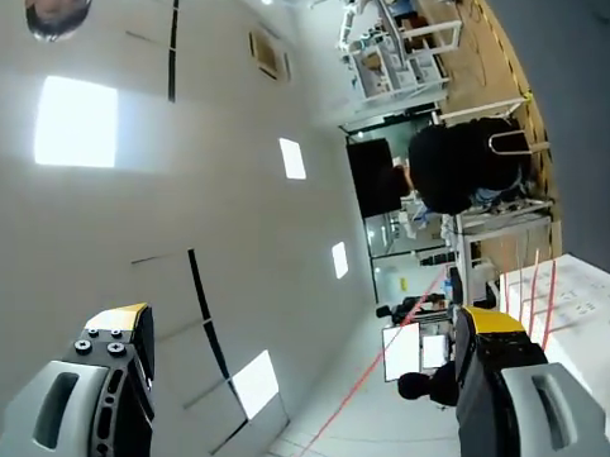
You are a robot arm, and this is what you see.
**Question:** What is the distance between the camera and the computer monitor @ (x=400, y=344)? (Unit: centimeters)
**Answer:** The camera is 204.0 cm from the computer monitor @ (x=400, y=344).

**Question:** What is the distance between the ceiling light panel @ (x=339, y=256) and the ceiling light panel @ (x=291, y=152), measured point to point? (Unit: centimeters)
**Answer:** Approximately 213.7 cm.

